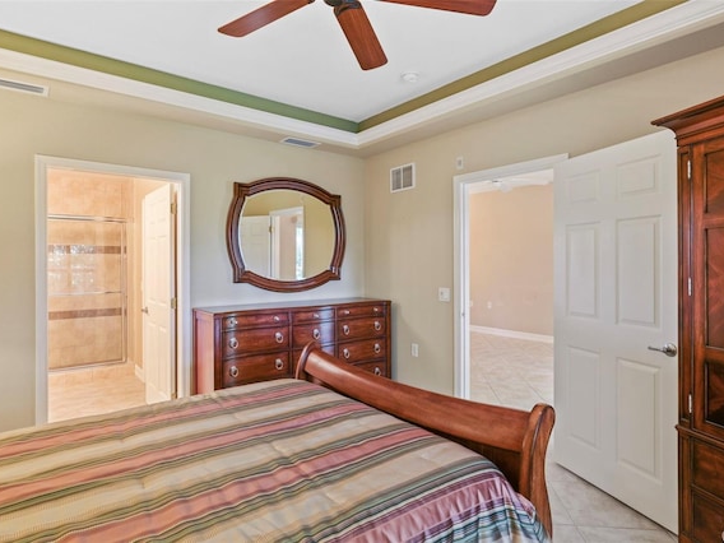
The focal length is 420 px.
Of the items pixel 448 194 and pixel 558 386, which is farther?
pixel 448 194

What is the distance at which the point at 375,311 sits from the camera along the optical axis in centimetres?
405

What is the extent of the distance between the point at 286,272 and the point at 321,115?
1506 millimetres

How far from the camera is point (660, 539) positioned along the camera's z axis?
2.05 metres

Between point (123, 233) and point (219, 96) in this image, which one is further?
point (123, 233)

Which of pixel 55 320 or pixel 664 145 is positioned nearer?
pixel 664 145

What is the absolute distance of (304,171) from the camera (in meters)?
4.20

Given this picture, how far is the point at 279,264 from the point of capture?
4.07 metres

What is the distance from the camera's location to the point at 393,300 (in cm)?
430

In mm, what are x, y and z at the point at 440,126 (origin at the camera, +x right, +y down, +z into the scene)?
(660, -1217, 3518)

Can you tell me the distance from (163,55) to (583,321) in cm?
319

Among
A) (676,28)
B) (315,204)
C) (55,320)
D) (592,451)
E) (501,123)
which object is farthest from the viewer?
(55,320)

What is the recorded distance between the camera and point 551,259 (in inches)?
268

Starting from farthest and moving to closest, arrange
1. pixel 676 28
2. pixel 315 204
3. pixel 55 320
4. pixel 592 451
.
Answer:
pixel 55 320
pixel 315 204
pixel 592 451
pixel 676 28

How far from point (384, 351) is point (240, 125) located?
2.42m

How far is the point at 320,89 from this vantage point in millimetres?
3329

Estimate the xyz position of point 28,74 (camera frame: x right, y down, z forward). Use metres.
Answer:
(-2.00, -1.18, 2.56)

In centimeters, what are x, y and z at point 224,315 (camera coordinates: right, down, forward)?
(-104, 33, 320)

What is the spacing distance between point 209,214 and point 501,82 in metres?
2.54

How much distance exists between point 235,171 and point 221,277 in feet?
3.13

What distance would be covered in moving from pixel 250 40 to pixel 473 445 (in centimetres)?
256

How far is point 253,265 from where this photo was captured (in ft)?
12.8

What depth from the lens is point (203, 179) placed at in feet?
11.9
